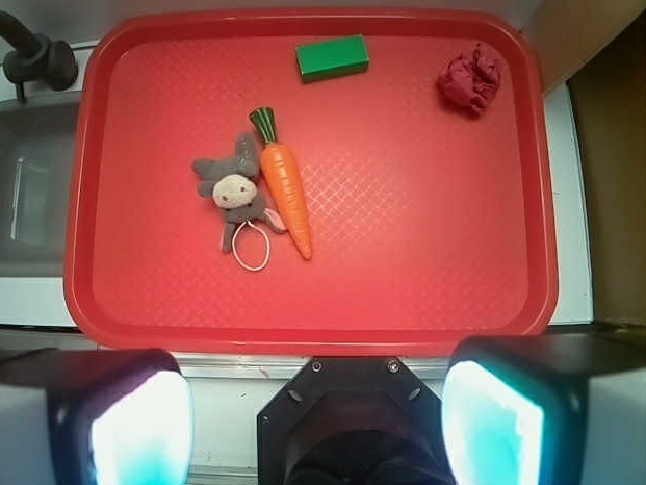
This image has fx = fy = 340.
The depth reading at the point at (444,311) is 27.2 centimetres.
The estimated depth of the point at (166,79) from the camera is 28.4 centimetres.
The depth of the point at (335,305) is 26.9 centimetres.
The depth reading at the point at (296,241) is 26.7 centimetres.
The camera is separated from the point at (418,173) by 28.3 centimetres.
